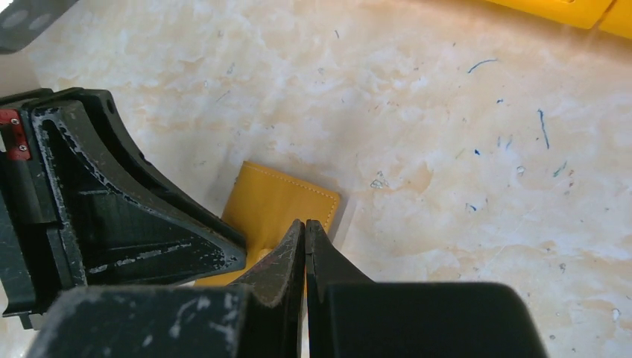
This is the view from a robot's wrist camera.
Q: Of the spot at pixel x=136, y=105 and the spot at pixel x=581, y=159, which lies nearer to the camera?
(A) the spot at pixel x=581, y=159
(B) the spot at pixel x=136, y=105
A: (A)
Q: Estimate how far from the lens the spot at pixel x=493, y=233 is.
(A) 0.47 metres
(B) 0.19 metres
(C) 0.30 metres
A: (B)
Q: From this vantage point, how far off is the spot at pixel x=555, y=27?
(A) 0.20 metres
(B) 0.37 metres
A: (A)
